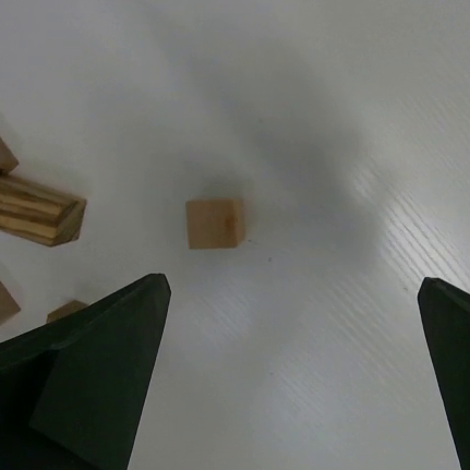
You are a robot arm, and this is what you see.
Operator: After rotating the picture half a turn, is the wood block located at (29, 211) on the right or left of the wood cube located at (214, 219)?
Robot: Right
Operator: Suppose you stand behind the camera facing the same way. Which shoulder, right or left, is the wood block located at (29, 211) closer to?
Robot: Left
Operator: On which side of the wood cube located at (214, 219), left or right as the camera sees it, should a brace go so it doesn't tip when the gripper pushes it sideways?
Robot: Left
